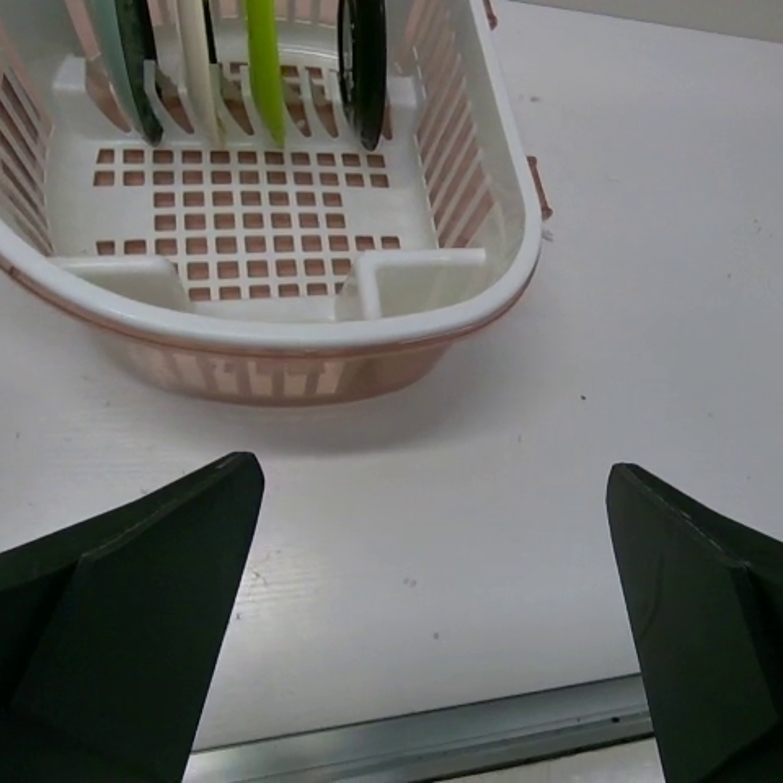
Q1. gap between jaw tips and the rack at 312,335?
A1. 192mm

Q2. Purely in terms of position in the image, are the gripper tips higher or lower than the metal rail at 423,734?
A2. Higher

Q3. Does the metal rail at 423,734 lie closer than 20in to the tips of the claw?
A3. Yes

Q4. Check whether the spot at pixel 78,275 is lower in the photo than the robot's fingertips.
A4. No

